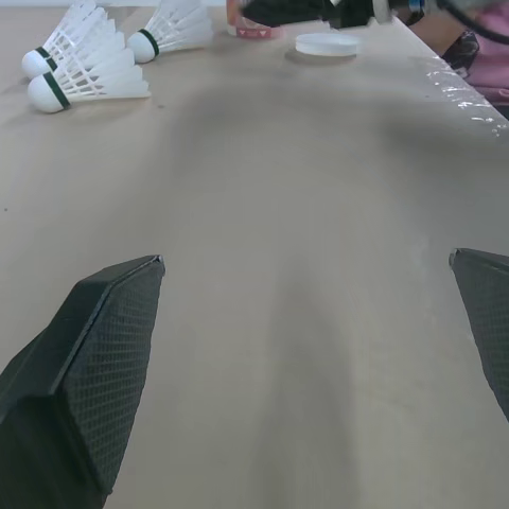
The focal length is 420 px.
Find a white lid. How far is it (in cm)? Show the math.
Position in the image: (325, 45)
Edge pixels: (296, 44), (361, 44)
Span in pixels = 361 − 296 = 65 px
Actual span ≈ 6.9 cm
Depth = focal length × actual span / span in pixels = 420 × 6.9 / 65 = 44.6 cm
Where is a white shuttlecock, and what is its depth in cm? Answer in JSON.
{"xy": [180, 25], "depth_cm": 39.3}
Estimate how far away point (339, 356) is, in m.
0.153
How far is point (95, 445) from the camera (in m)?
0.063
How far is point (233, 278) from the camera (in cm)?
17.9
